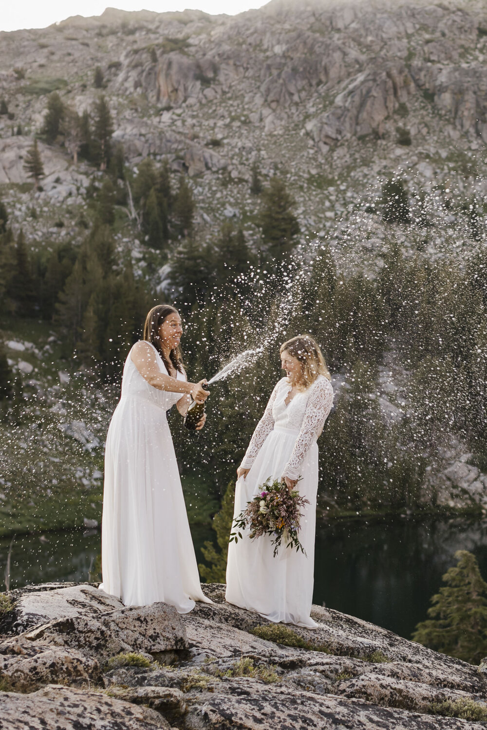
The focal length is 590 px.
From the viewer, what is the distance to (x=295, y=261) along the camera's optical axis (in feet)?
207

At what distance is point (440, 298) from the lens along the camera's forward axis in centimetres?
6056

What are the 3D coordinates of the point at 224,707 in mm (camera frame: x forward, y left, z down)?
(3789, 123, 2184)

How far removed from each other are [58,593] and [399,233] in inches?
2610

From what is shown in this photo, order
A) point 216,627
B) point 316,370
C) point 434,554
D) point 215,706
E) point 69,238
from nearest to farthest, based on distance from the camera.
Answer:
1. point 215,706
2. point 216,627
3. point 316,370
4. point 434,554
5. point 69,238

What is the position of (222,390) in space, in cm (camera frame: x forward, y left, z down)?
(4903, 175, 207)

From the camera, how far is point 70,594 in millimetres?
6113

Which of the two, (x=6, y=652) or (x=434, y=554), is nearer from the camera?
(x=6, y=652)

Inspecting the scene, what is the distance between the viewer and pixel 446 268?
61125 millimetres

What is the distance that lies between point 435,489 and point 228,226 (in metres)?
35.7

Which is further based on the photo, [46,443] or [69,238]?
[69,238]

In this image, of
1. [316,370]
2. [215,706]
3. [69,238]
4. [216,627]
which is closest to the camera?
[215,706]

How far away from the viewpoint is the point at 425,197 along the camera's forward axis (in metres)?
73.5

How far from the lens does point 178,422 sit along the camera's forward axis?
44.1 metres

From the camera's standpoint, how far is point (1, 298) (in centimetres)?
6116

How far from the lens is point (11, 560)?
37.3m

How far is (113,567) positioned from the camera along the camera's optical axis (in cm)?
630

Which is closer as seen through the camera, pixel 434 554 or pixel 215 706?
pixel 215 706

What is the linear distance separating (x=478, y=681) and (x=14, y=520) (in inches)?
1635

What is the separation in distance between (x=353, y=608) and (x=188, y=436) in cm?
1944

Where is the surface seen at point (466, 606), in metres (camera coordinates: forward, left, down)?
(26.70, -10.03, 10.84)

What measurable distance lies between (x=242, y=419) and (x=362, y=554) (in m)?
13.5

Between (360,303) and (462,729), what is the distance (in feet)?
180
